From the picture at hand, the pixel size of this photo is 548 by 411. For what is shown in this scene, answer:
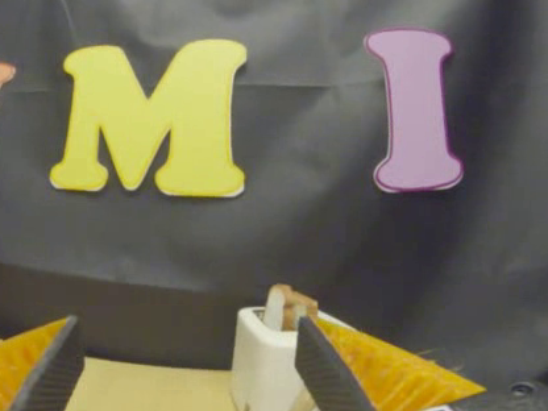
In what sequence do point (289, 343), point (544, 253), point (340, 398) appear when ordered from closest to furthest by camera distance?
point (340, 398)
point (289, 343)
point (544, 253)

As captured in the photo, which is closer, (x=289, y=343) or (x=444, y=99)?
(x=289, y=343)

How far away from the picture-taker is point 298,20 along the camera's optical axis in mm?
742

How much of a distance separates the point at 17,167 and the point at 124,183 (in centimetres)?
24.7

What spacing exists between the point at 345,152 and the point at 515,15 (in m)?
0.48

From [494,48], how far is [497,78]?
69 millimetres

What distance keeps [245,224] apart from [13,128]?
531mm

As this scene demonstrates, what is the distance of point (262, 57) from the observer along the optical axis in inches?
29.08

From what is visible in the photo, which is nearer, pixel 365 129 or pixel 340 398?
pixel 340 398

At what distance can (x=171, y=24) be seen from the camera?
0.76m

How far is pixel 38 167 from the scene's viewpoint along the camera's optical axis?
75.2 centimetres

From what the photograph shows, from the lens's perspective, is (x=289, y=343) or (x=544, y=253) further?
(x=544, y=253)

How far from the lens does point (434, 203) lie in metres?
0.70

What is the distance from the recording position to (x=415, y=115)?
0.70 m

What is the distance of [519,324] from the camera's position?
665 mm

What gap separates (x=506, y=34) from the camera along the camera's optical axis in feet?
2.25

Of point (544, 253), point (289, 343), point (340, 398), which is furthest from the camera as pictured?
point (544, 253)

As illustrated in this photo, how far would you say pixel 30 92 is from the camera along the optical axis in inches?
30.41

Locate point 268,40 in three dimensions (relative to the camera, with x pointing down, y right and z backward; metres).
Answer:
(-0.340, -0.001, -0.742)

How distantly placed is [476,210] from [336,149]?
27.3 cm

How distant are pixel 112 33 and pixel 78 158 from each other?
0.30 meters

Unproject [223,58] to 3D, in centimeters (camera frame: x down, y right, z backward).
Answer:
(-30.2, -8.5, -74.1)

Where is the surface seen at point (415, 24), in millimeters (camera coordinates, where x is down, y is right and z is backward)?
(-364, 277, -710)
